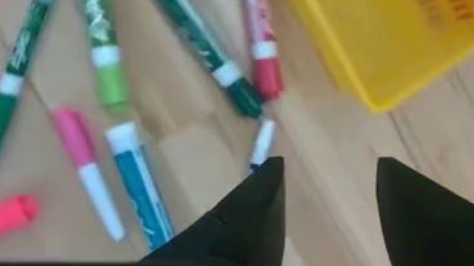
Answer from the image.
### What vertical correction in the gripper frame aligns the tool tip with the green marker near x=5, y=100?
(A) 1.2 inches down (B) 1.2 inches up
A

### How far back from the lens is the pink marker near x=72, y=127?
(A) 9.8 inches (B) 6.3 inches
A

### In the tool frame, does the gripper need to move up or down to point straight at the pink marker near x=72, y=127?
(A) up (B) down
B

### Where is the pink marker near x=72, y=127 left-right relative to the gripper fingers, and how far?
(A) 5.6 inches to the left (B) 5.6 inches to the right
A

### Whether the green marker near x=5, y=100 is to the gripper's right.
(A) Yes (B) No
B

